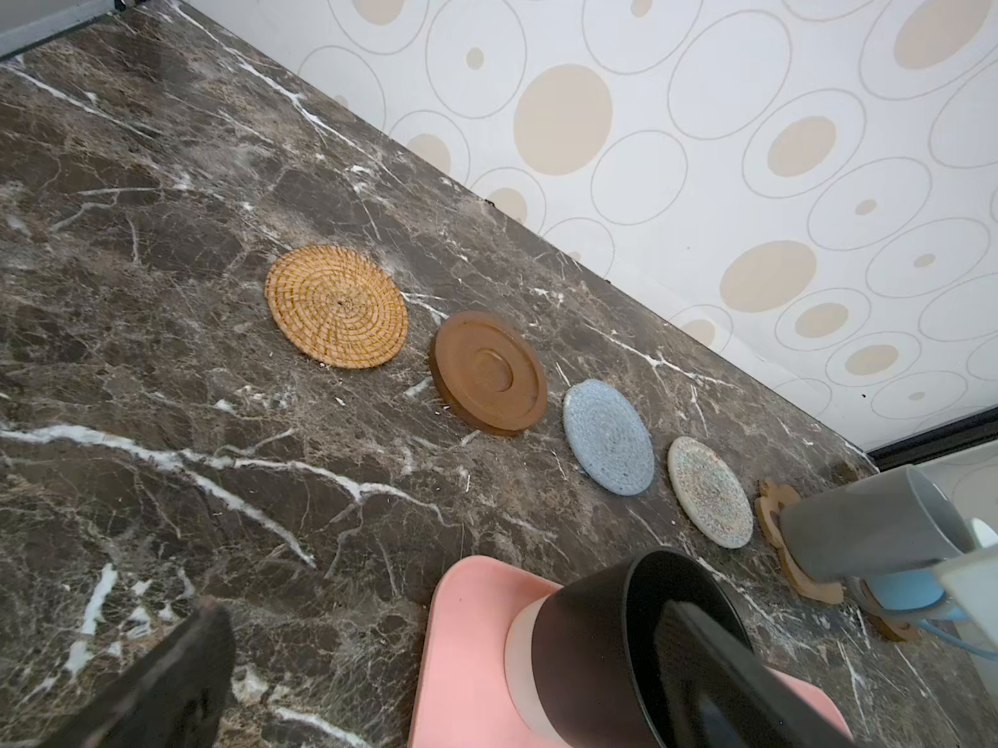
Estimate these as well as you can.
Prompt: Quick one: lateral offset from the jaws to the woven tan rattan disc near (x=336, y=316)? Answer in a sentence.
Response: It comes to 7.6cm left.

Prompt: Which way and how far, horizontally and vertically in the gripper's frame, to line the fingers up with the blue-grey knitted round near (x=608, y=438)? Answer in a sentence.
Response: Aligning the claw with the blue-grey knitted round near (x=608, y=438) in the gripper's frame takes 15.1cm right and 12.9cm down.

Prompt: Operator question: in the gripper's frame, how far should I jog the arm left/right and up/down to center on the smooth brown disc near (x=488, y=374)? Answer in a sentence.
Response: The in-plane displacement from the gripper axis to the smooth brown disc near (x=488, y=374) amounts to 3.8cm right and 6.6cm down.

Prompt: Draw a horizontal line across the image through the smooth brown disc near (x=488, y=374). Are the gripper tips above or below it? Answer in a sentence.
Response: In the image, the gripper tips are below the smooth brown disc near (x=488, y=374).

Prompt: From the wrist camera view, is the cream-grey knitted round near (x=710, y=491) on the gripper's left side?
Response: no

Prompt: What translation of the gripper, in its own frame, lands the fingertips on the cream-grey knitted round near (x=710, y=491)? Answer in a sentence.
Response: Move the gripper 26.4cm right, 19.1cm down and 27.5cm forward.

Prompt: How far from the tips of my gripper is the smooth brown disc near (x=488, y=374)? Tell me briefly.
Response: 27.6cm.

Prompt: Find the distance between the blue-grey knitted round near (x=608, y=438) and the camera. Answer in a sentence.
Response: It's about 39.5cm away.

